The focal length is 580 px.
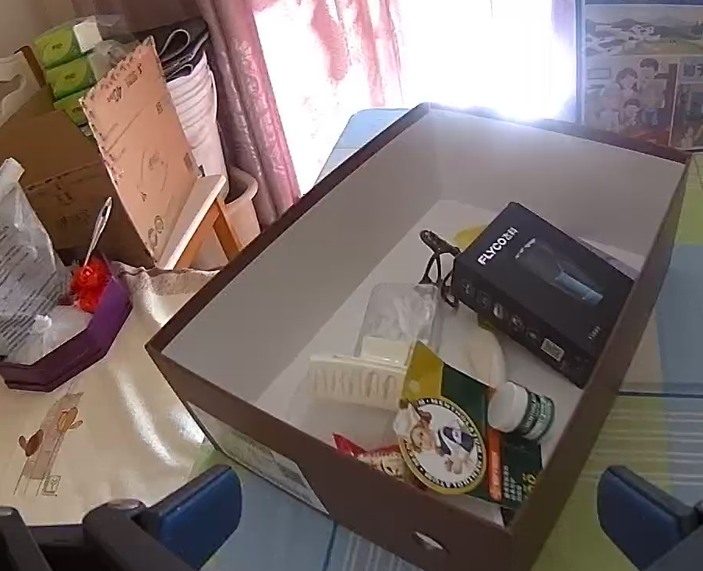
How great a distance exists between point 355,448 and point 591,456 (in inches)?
6.34

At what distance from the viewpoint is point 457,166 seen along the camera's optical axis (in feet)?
1.82

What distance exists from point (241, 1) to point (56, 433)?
1.22 metres

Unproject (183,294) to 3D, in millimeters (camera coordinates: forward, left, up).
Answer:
(1035, 308, -12)

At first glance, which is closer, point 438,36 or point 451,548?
point 451,548

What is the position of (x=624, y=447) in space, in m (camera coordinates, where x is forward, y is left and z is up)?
(0.355, -0.186, -0.110)

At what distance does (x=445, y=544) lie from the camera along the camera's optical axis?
0.26 m

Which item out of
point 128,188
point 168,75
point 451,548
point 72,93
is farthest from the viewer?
point 168,75

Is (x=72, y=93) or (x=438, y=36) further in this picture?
(x=438, y=36)

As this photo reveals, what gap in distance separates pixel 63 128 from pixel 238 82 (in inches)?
28.57

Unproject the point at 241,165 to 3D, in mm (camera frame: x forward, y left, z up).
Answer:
(1831, 357, 387)

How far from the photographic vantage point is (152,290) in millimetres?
1066

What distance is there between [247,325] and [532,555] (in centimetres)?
25.0

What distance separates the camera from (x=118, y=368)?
36.67 inches

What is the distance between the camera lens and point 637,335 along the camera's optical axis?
1.290ft

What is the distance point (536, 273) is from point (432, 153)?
20.5 centimetres

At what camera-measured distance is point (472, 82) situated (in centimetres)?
164.4

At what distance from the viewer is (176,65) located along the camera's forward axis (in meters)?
1.36

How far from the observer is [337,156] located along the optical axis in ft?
2.31

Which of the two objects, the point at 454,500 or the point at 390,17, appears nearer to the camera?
the point at 454,500

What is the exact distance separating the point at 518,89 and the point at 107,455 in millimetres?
1494

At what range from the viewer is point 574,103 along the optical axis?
1.857 feet

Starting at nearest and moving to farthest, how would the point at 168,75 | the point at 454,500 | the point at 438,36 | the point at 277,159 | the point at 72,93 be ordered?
the point at 454,500 → the point at 72,93 → the point at 168,75 → the point at 438,36 → the point at 277,159
